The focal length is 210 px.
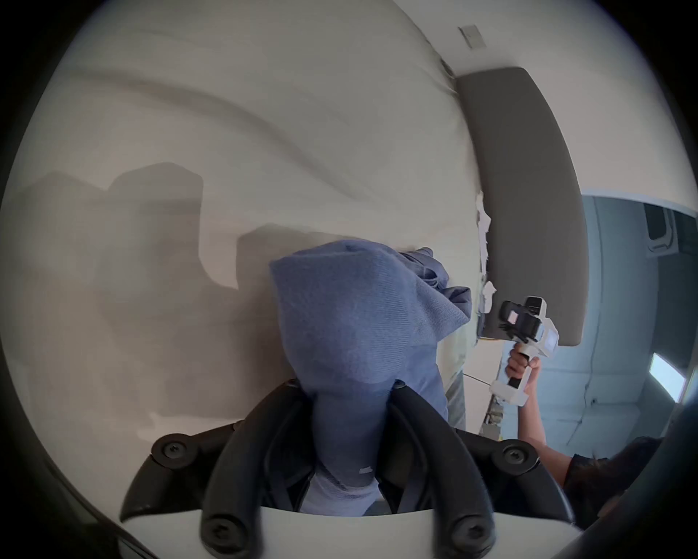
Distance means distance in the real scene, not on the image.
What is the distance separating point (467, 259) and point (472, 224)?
152 millimetres

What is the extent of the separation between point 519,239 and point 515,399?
70.2 centimetres

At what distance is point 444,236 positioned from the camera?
334 mm

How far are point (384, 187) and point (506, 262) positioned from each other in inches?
32.68

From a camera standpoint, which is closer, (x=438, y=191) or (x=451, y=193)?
(x=438, y=191)

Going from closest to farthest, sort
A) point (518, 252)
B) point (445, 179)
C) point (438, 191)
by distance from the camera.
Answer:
point (438, 191) → point (445, 179) → point (518, 252)

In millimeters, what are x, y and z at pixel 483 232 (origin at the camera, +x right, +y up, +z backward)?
(557, 200, -729)

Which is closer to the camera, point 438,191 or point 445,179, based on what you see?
point 438,191

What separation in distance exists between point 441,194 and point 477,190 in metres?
0.574

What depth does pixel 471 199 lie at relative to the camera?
0.573m

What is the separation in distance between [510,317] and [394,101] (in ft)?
1.167

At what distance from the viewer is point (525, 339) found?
260 mm

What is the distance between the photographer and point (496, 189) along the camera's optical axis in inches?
28.28

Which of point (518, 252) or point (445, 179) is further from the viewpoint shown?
point (518, 252)

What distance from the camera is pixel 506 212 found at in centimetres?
69.9

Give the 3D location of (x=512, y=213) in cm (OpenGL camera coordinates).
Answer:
(70.0, 28.9, -68.2)

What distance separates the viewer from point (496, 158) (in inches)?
27.23

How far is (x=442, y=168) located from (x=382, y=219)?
25.8cm

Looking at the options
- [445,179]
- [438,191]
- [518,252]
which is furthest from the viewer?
[518,252]

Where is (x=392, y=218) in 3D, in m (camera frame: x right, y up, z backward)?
(0.042, 0.061, -0.195)

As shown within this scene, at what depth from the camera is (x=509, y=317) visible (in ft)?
0.869

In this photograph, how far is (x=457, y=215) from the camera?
16.16 inches

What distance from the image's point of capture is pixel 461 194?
0.450m
